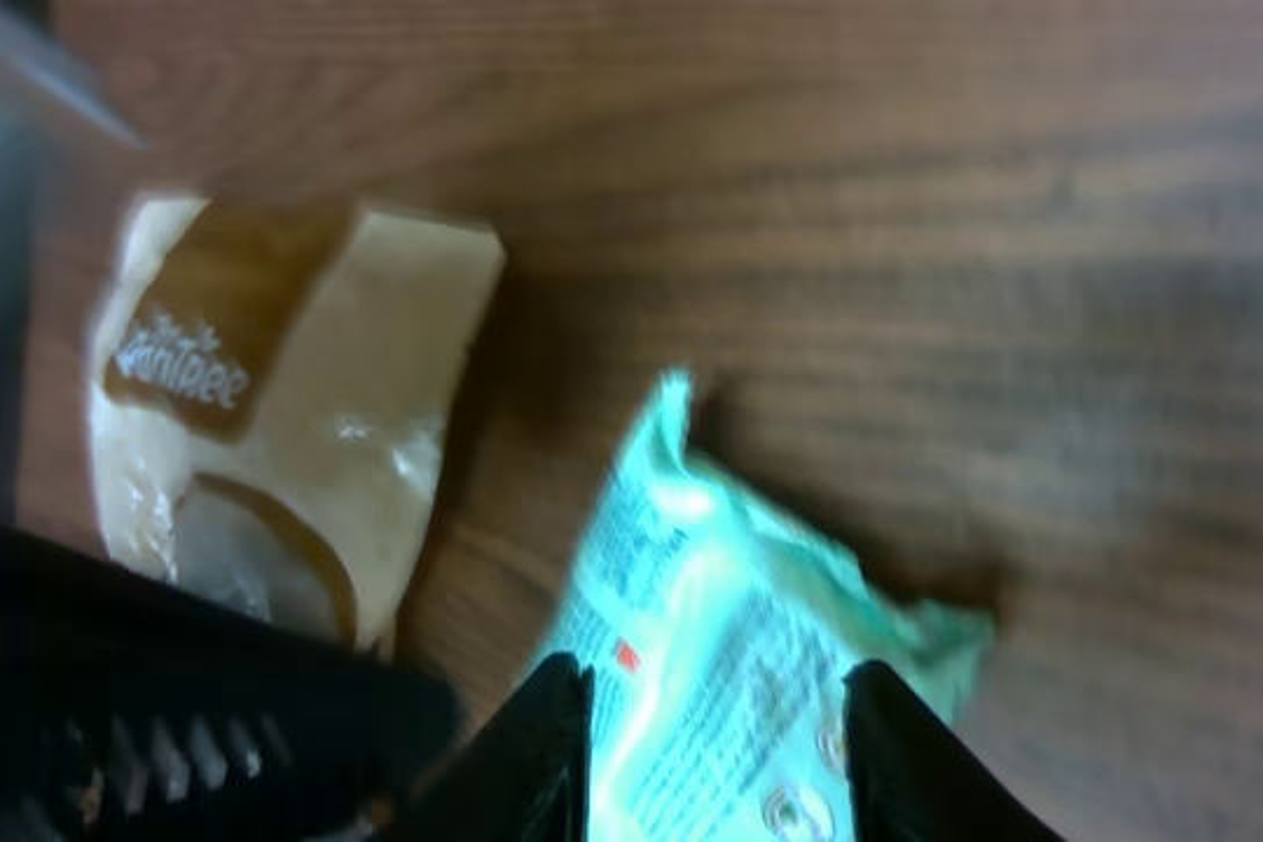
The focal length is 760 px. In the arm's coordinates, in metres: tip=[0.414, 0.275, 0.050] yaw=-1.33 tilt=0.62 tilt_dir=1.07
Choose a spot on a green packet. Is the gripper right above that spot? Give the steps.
Green packet: pixel (723, 616)
Going straight down, the gripper lands at: (857, 609)
Gap right in the picture ≈ -0.024 m
Gap up in the picture ≈ -0.003 m
Picture right, in the arm's axes = (cos(yaw), sin(yaw)) = (cos(-1.33), sin(-1.33)) = (0.238, -0.971)
Picture up, in the arm's axes = (-sin(yaw), cos(yaw)) = (0.971, 0.238)
Move = gap right × picture right + gap up × picture up = -0.024 × (0.238, -0.971) + (-0.003) × (0.971, 0.238) = (-0.009, 0.023) m
New position = tip + move = (0.414, 0.275) + (-0.009, 0.023) = (0.405, 0.298) m
Length of the move = √((-0.009)² + 0.023²) = 0.025 m
Lined up (within 0.02 m)? 0.025 ≥ 0.02, so no
